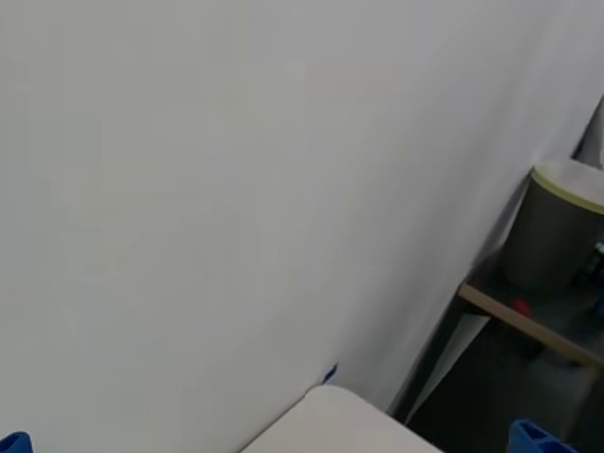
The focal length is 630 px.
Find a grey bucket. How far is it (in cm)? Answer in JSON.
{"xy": [558, 218], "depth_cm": 127.8}
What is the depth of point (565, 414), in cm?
213.3
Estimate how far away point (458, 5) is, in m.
0.529
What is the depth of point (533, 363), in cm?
235.9
